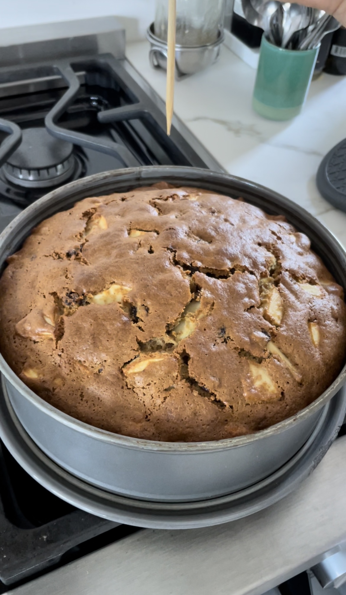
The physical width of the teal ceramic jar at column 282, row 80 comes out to 77 millimetres.
